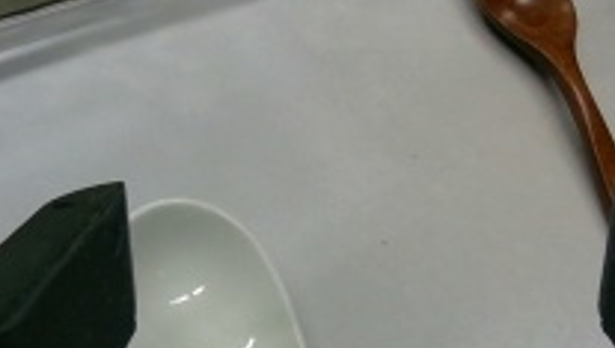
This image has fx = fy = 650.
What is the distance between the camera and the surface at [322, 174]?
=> 20.2 cm.
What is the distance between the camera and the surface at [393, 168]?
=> 20.8 cm.
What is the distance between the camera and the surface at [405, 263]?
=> 18.9 cm.
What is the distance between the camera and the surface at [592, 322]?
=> 18.9 cm.
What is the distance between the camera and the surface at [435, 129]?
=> 22.1 cm.
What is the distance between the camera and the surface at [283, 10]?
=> 24.1 cm.
